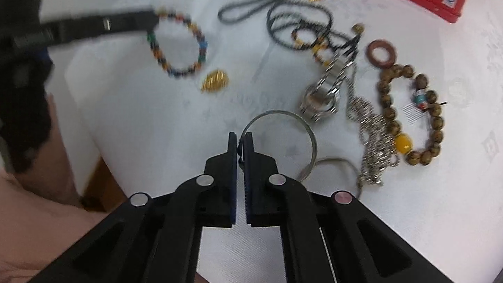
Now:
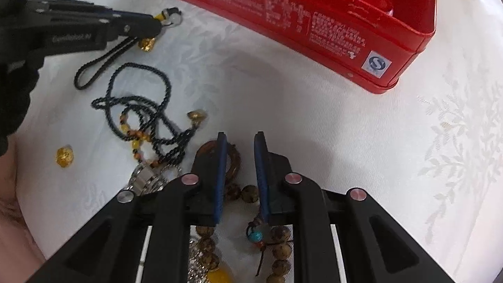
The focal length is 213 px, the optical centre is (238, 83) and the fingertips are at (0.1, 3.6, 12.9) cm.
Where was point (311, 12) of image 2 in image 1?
out of view
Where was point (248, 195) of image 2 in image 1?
[408, 71]
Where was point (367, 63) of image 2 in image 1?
out of view
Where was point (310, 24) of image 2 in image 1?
out of view
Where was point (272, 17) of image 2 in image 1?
out of view
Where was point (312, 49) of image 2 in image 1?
out of view
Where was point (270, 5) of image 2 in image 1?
out of view
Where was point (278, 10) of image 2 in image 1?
out of view
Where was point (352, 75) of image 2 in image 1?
[437, 9]
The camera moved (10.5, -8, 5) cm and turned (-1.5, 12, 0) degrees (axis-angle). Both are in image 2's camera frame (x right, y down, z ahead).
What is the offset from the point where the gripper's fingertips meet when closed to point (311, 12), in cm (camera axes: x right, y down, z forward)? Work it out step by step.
Match in image 1: out of view, so can't triangulate
Estimated depth ≈ 11.6 cm
Right of the camera ≈ 4.3 cm
Down from the camera ≈ -4.2 cm
From the fingertips = (right, down, depth) - fingertips = (4.3, -4.2, 11.6) - (0.1, 3.6, 12.9) = (4.2, -7.8, -1.3) cm
Between the fingers? no
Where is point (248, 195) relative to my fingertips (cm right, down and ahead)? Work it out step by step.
Match in image 1: (408, 71)
Lens distortion: too large to triangulate
Estimated depth ≈ 11.3 cm
Right of the camera ≈ 0.6 cm
Down from the camera ≈ 6.5 cm
From the fingertips = (right, down, depth) - fingertips = (0.6, 6.5, 11.3) - (0.1, 3.6, 12.9) = (0.5, 2.9, -1.6) cm
Between the fingers? no
